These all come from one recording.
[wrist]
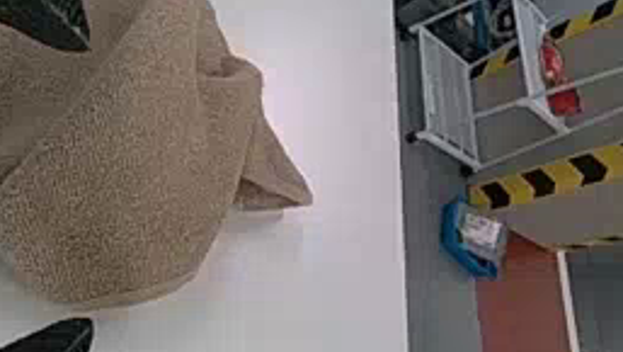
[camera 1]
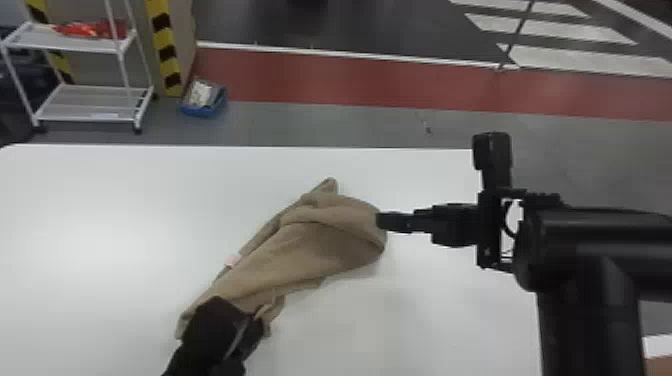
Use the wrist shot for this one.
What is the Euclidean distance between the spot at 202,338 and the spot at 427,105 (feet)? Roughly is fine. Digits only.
6
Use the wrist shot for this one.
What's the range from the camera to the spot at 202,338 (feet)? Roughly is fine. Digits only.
1
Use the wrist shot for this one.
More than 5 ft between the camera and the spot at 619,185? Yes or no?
Yes
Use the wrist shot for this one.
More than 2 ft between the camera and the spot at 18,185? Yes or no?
No
